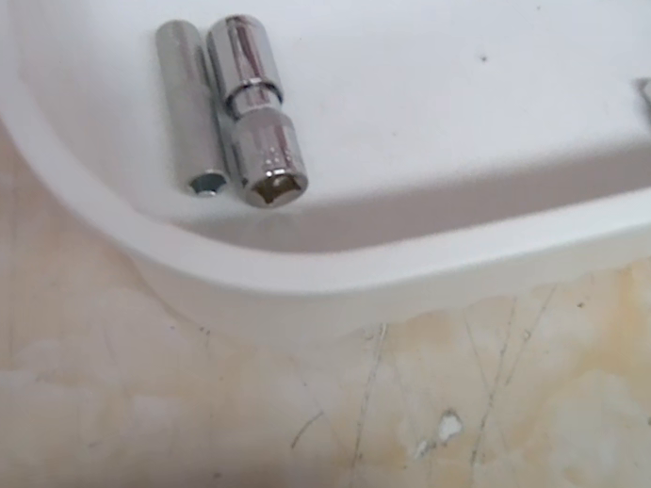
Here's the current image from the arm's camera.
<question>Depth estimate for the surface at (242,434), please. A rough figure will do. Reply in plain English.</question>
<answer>The distance from the camera to the surface at (242,434) comes out to 15 centimeters.</answer>
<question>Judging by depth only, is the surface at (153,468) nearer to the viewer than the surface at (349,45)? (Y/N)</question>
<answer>Y</answer>
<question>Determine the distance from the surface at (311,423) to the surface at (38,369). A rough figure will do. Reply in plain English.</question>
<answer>In the real scene, the surface at (311,423) and the surface at (38,369) are separated by 6 centimeters, point to point.</answer>
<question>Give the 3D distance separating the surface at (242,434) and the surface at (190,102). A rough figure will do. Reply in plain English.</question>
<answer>The surface at (190,102) lies at a distance from the surface at (242,434) of about 8 centimeters.</answer>
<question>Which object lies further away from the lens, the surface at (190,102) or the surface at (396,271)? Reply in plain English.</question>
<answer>Of the two, the surface at (190,102) and the surface at (396,271), the farther is the surface at (190,102).</answer>
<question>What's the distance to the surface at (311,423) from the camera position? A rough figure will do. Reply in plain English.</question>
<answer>The surface at (311,423) appears at a camera distance of 15 centimeters.</answer>
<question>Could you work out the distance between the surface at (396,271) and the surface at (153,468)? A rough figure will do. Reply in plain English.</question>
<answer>Straight-line distance, the surface at (396,271) to the surface at (153,468): 8 centimeters.</answer>
